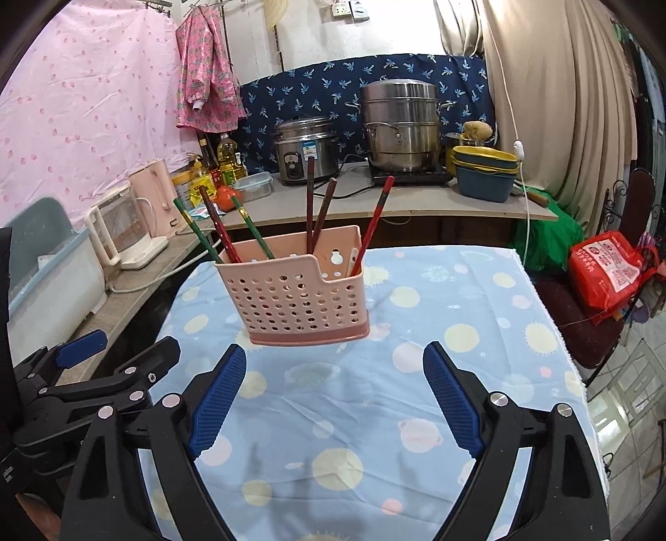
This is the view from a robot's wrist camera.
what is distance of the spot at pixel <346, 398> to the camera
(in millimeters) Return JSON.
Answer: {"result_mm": 286}
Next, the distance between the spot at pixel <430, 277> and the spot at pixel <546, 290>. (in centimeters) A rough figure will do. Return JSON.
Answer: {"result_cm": 66}
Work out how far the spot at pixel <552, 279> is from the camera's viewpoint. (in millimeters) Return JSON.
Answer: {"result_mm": 736}
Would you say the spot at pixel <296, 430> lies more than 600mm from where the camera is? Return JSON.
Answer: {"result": false}
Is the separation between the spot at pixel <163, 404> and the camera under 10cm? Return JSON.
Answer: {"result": true}
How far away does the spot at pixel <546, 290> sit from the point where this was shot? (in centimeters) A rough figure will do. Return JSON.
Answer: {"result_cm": 72}
